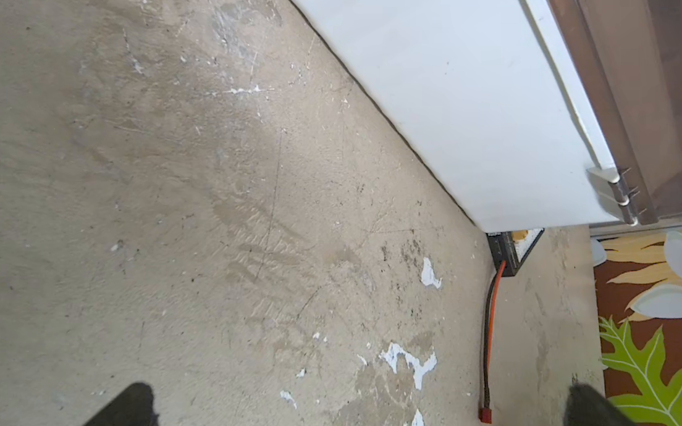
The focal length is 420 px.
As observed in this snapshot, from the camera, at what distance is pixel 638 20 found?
0.650 feet

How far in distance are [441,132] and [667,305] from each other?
2.283ft

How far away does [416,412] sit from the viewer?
0.966 ft

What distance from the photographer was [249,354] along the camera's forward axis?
0.20 m

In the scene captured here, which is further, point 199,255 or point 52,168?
point 199,255

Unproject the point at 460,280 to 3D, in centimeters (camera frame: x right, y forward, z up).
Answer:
(10.7, 37.0, -5.4)

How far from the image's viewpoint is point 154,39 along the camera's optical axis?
0.19 metres

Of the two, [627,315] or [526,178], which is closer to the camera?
[526,178]

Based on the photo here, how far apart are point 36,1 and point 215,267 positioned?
120 millimetres

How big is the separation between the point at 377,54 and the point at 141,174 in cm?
15.9

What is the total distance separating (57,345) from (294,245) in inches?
4.45

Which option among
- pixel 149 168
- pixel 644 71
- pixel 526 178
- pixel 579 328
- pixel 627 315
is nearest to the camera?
pixel 149 168

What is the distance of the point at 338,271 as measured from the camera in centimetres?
25.7

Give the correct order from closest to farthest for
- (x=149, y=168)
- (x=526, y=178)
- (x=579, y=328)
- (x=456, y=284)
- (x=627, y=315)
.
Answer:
(x=149, y=168) < (x=526, y=178) < (x=456, y=284) < (x=579, y=328) < (x=627, y=315)

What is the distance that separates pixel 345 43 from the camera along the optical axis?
26.4cm

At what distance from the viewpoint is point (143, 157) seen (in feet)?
0.59

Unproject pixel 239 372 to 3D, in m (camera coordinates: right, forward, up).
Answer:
(-0.046, 0.200, -0.067)

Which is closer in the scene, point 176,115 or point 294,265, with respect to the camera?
point 176,115

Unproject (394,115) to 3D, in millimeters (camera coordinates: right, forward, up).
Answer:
(41, 305, 70)

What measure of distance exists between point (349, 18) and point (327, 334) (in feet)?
0.58

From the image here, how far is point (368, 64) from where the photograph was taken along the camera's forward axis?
272 millimetres

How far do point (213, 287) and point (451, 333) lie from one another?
0.22 m

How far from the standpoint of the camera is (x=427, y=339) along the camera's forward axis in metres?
0.32
